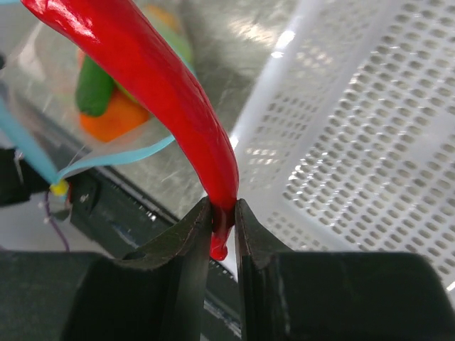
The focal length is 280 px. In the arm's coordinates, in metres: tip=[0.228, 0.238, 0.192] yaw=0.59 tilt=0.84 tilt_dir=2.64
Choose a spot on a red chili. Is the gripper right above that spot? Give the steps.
Red chili: at (111, 30)
Spot straight below the gripper: (304, 163)
Error right in the picture: about 0.000 m
Error up in the picture: about 0.070 m
Picture right, in the arm's axes = (cos(yaw), sin(yaw)) = (cos(0.59), sin(0.59)) = (0.831, 0.556)
Picture up, in the arm's axes = (-sin(yaw), cos(yaw)) = (-0.556, 0.831)
Move = error right * picture right + error up * picture up = 0.000 * (0.831, 0.556) + 0.070 * (-0.556, 0.831) = (-0.039, 0.058) m
Target = tip + move = (0.228, 0.238) + (-0.039, 0.058) = (0.189, 0.296) m
Distance to move = sqrt((-0.039)^2 + 0.058^2) = 0.070 m
Lined up (within 0.02 m)? 0.070 >= 0.02, so no
